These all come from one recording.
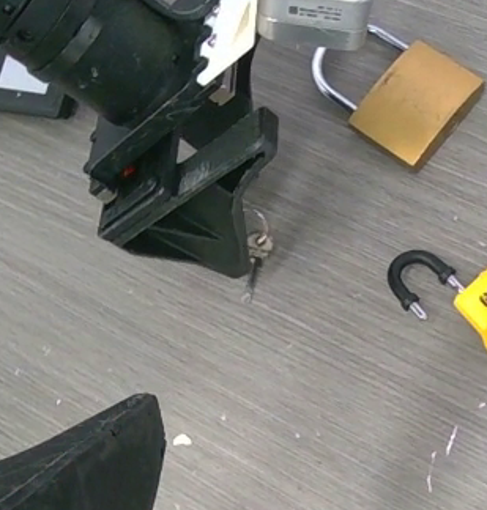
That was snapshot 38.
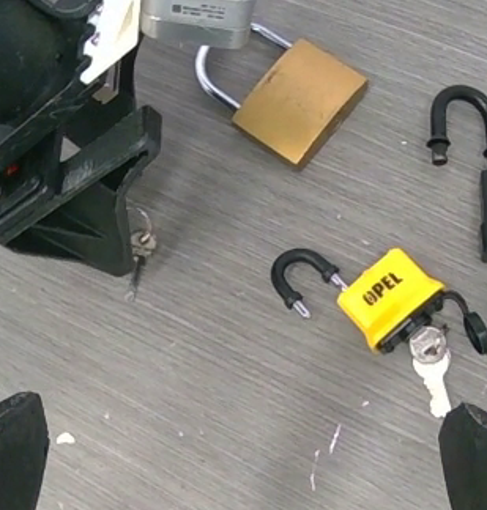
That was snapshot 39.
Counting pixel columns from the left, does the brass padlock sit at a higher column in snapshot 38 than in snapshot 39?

Yes.

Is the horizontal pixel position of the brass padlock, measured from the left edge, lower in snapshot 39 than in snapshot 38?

Yes.

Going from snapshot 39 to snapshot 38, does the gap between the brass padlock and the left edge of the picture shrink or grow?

Grow.

